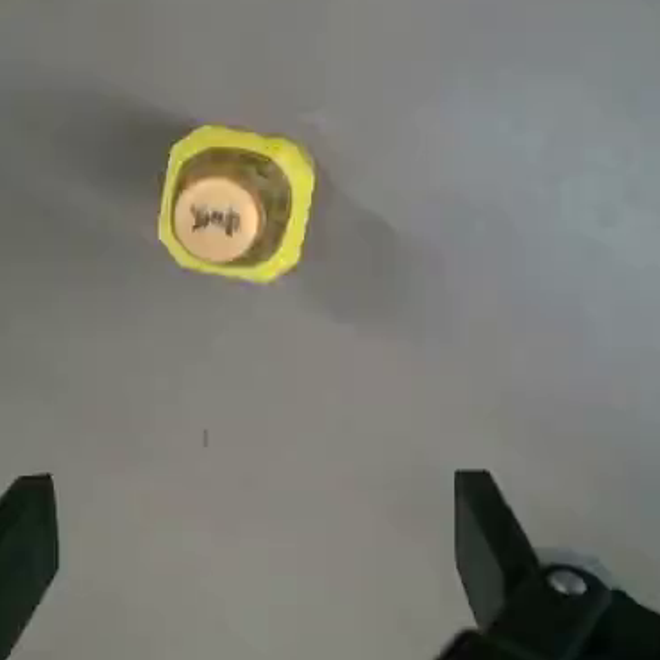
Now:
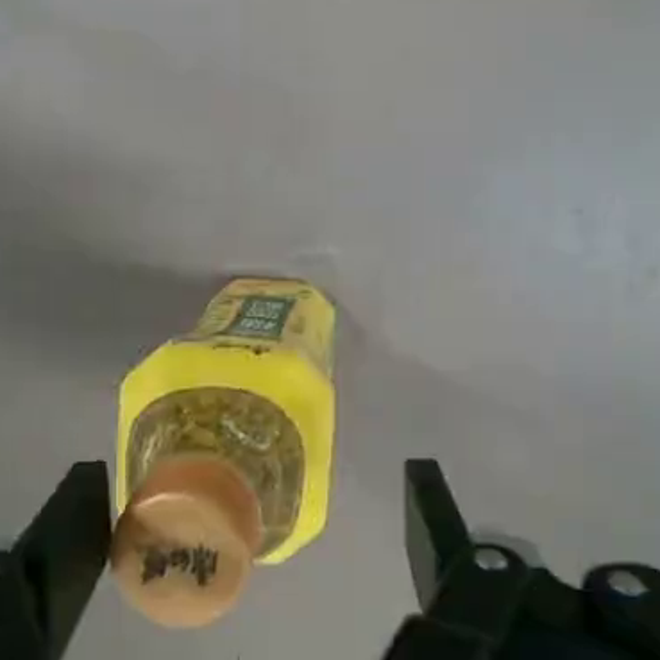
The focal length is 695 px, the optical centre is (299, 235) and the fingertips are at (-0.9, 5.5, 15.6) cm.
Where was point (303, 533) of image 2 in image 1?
[283, 258]
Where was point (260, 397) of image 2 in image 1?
[271, 160]
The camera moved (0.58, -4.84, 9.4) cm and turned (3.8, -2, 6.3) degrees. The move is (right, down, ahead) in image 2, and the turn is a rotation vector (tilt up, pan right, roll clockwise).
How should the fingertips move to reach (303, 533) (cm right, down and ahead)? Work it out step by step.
Same point in image 1: (283, 258)
Lens distortion: small
Corrected for the turn = (283, 258) rotated by (-3.8, 2, -6.3) degrees = (312, 305)
Parallax in y = 305 - 533 = -228 px
Pixels from centre = 305 - 235 = 70 px
Depth = (focal length · move down - pixels from centre · move ahead) / parallax = (695 · (-4.84) - 70 · 9.4) / (-228) = (-3363.8 - 658) / (-228) = -4021.8 / (-228) = 17.6 cm
Right of the camera = (x - centre x) · depth / focal length = (303 - 299) · 17.6 / 695 = 0.1 cm
Down from the camera = (y - centre y) · depth / focal length = (533 - 235) · 17.6 / 695 = 7.5 cm
From the fingertips = (right, down, depth) - fingertips = (0.1, 7.5, 17.6) - (-0.9, 5.5, 15.6) = (1.0, 2.0, 2.0) cm
Between the fingers? no
